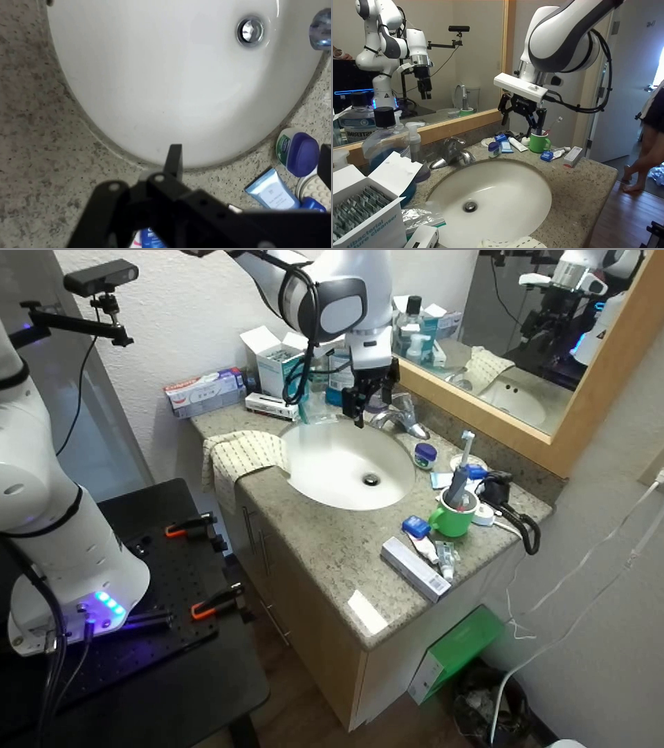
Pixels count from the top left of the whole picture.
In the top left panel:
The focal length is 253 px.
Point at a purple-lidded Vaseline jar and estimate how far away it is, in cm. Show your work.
Position in the image: (297, 154)
Edge pixels: (285, 167), (309, 135)
Size in pixels = sqrt((309 - 285)^2 + (167 - 135)^2) = 40 px
Actual size: about 5.1 cm
Distance = focal length * actual size / size in pixels = 253 * 5.1 / 40 = 32.3 cm
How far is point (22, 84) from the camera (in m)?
0.267
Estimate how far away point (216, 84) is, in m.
0.321
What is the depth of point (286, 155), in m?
0.324
